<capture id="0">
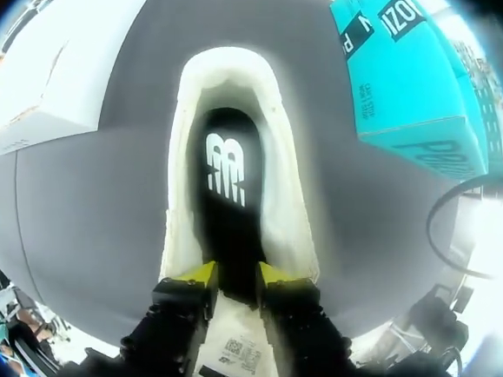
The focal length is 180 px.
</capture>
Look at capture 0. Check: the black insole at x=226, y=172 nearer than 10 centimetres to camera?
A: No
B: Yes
A: No
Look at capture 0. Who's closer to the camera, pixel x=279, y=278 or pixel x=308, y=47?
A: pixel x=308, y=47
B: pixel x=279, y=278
B: pixel x=279, y=278
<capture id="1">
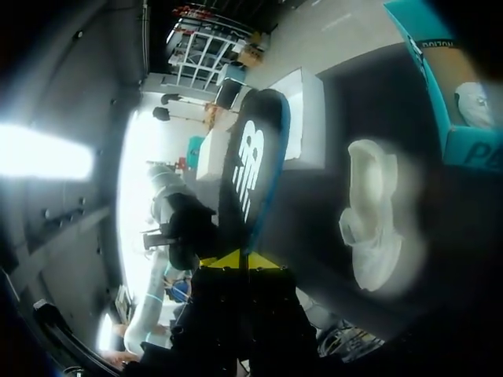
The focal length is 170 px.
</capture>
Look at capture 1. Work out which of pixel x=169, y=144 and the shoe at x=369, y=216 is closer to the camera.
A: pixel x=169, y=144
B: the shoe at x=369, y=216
B: the shoe at x=369, y=216
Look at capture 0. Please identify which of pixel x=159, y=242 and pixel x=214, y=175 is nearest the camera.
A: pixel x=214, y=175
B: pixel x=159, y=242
A: pixel x=214, y=175
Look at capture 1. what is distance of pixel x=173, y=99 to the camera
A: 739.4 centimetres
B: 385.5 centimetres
B: 385.5 centimetres
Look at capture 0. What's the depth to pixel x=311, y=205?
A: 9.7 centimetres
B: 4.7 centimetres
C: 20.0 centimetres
C: 20.0 centimetres
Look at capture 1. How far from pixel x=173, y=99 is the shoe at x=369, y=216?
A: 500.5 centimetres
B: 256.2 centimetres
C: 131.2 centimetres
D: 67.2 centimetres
A: 500.5 centimetres
